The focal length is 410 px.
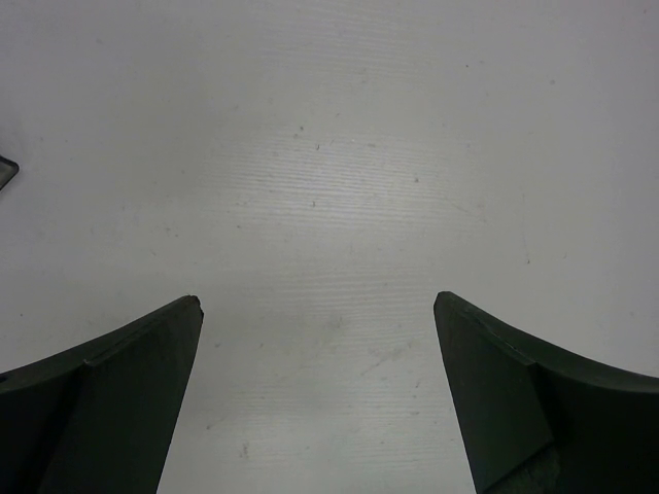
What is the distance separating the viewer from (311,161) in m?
0.32

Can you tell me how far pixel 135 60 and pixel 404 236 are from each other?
239mm

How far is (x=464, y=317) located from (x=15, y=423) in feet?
0.34

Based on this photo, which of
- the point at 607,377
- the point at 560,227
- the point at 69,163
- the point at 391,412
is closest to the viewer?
the point at 607,377

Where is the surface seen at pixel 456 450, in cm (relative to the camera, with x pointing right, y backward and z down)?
(10.7, -34.7, 17.2)

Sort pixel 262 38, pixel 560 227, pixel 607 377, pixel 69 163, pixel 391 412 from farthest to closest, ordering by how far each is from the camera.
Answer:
pixel 560 227 > pixel 391 412 > pixel 262 38 > pixel 69 163 > pixel 607 377

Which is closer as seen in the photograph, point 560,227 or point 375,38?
point 375,38

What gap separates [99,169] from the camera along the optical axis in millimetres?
286

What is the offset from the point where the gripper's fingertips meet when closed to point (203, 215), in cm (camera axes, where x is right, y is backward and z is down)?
(-9.0, -15.2, -4.5)

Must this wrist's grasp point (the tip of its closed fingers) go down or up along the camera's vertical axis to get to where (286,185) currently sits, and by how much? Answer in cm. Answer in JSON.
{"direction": "up", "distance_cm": 6.8}

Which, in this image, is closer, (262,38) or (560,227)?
(262,38)

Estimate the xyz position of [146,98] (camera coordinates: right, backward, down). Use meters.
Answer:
(-0.133, -0.291, -0.109)

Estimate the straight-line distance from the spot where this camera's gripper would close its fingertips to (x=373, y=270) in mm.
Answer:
183

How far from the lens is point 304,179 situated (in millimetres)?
315

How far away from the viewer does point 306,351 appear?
31.9cm

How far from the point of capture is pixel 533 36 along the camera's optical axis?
35.0 cm

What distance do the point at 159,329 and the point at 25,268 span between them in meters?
0.23

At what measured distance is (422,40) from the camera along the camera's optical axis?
33.0 cm

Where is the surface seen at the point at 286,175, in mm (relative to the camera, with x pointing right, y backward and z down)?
(-34, -312, -57)

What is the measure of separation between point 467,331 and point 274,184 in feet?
0.74

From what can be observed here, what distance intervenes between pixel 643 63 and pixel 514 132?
0.15 m

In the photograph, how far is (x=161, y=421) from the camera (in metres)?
0.11

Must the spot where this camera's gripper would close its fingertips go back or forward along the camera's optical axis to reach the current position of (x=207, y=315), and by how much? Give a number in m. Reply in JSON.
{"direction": "forward", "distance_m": 0.154}

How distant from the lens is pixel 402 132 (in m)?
0.33

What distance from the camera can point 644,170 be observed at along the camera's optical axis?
0.38 m

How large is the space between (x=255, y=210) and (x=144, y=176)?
8.3cm
